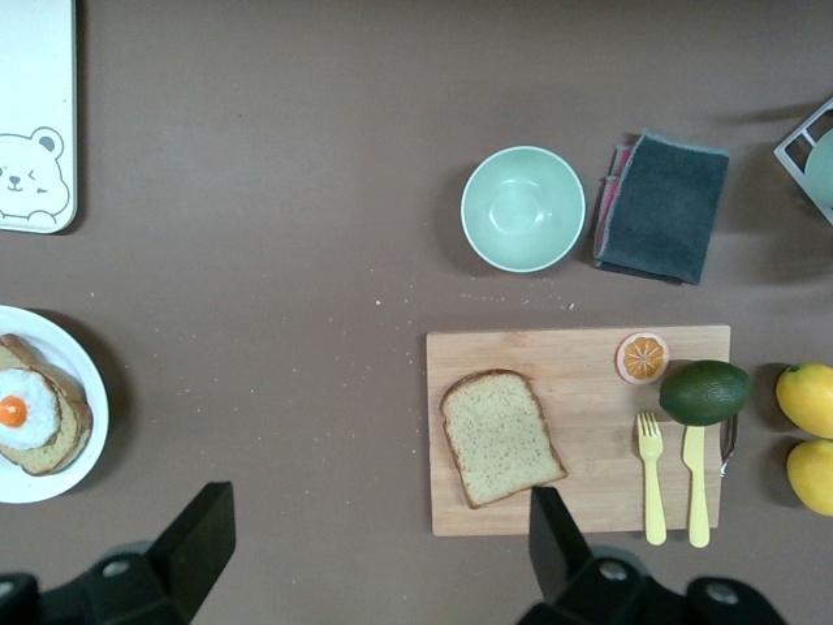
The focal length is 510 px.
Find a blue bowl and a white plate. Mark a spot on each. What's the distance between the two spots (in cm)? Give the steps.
Blue bowl: at (522, 211), depth ~ 52.5 cm
White plate: at (50, 341), depth ~ 54.3 cm
Offset in the image plane ~ 52.7 cm
Depth offset = 54.3 - 52.5 = 1.8 cm
Straight-line distance = sqrt(offset in the image plane**2 + depth offset**2) = sqrt(52.7**2 + 1.8**2) = 52.7 cm
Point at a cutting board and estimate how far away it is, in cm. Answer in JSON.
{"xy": [591, 406], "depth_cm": 55.2}
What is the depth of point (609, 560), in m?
0.108
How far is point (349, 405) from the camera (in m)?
0.572
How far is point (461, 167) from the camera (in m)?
0.532
